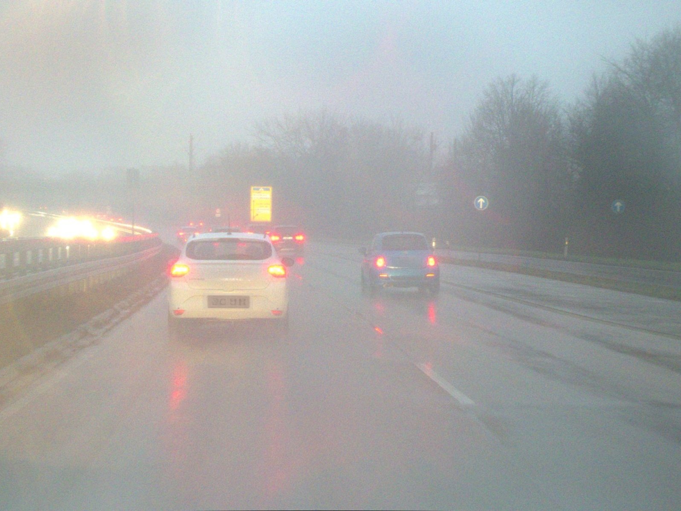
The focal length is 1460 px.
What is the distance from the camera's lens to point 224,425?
1935 cm

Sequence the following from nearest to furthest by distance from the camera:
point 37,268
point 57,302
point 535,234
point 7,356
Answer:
point 7,356 → point 37,268 → point 57,302 → point 535,234

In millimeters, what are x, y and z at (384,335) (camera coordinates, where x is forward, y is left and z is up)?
(33019, -1004, -1800)

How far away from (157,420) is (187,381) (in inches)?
26.1

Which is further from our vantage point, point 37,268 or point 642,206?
point 642,206

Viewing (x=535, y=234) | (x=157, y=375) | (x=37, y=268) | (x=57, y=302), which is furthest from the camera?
(x=535, y=234)

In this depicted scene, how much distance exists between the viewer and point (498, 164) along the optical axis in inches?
2492

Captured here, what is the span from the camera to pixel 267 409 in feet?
63.7

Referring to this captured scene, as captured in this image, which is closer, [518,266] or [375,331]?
[375,331]

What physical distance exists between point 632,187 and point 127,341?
47.9 m

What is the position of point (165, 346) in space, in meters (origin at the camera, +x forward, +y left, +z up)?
(19.36, 2.32, -1.20)

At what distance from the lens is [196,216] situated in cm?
1951

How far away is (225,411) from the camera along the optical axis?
19.4 metres

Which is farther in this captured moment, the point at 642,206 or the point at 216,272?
the point at 642,206

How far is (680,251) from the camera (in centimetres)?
3265

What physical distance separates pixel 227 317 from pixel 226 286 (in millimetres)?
412

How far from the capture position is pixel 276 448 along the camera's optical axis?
19.6 metres

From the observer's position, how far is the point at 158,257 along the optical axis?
19.4 metres

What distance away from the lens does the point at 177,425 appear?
19.4m

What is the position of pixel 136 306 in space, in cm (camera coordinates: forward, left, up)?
(1937, 272, -68)

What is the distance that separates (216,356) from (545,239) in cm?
4490

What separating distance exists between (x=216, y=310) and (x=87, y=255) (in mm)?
11297

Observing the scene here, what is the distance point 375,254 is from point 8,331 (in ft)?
45.9
